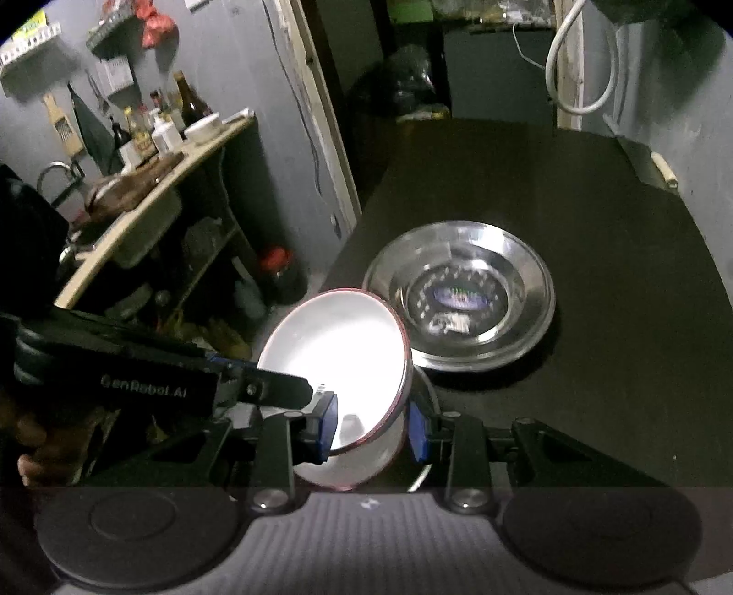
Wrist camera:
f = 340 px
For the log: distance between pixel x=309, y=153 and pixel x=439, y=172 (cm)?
70.9
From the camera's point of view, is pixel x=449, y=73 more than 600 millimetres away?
Yes.
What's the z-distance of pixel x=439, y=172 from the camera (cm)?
45.3
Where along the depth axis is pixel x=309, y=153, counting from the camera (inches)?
39.5
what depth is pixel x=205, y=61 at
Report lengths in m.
0.752
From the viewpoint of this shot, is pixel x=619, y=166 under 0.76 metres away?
Yes.
